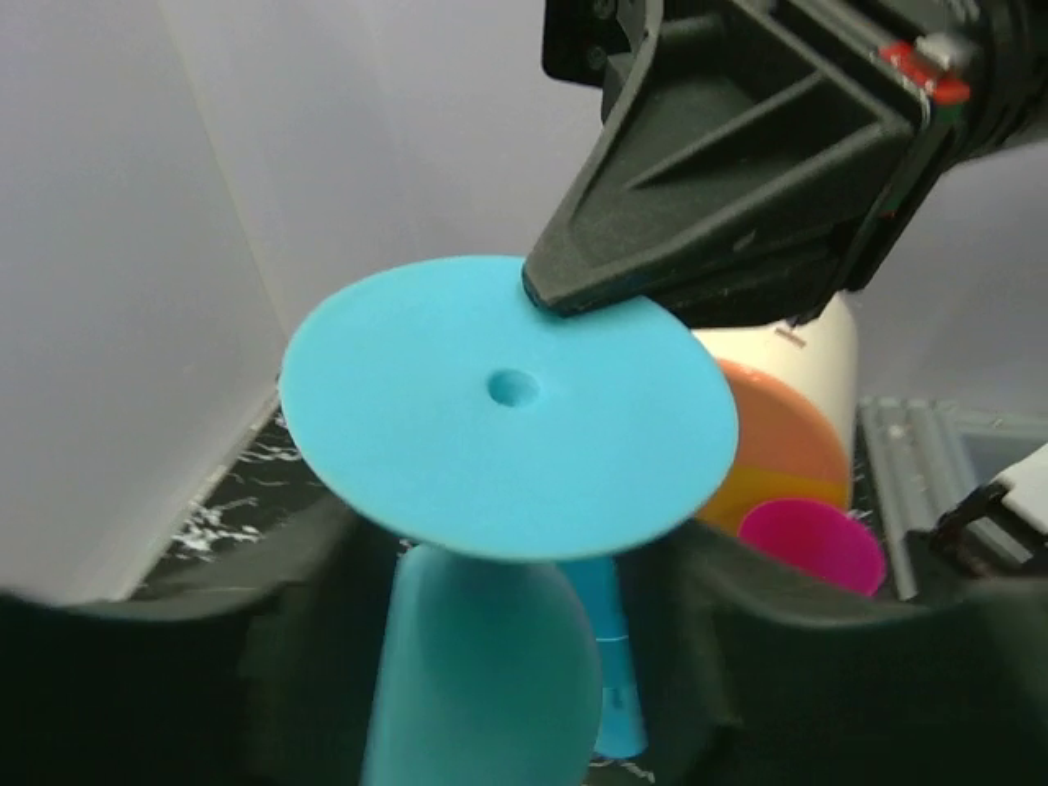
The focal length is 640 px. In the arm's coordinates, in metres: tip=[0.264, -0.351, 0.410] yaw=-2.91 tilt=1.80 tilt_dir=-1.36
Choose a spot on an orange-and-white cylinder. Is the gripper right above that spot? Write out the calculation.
Orange-and-white cylinder: at (791, 375)
Spot straight below the gripper: (504, 479)
Gap right in the image: about 0.163 m
Gap up in the image: about 0.229 m
Image right, in the arm's axes = (cos(yaw), sin(yaw)) = (cos(-2.91), sin(-2.91)) = (-0.973, -0.230)
Image up, in the arm's axes = (-sin(yaw), cos(yaw)) = (0.230, -0.973)
Move = gap right * image right + gap up * image up = 0.163 * (-0.973, -0.230) + 0.229 * (0.230, -0.973) = (-0.106, -0.260) m
Goal = tip + move = (0.264, -0.351) + (-0.106, -0.260) = (0.158, -0.611) m
Length of the move = sqrt((-0.106)^2 + (-0.260)^2) = 0.281 m
Lined up (within 0.02 m)? 0.281 >= 0.02, so no
